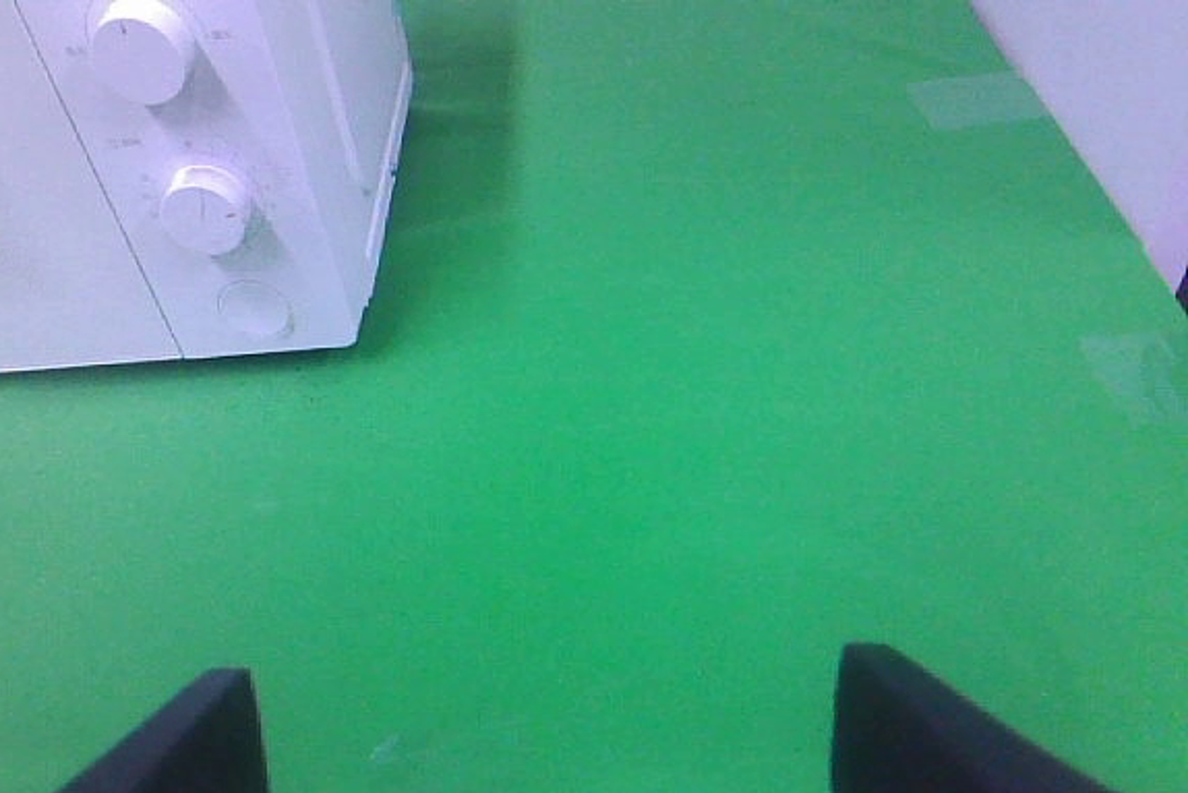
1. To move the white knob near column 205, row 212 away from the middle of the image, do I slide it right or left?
left
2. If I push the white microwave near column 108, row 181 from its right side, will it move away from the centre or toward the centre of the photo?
away from the centre
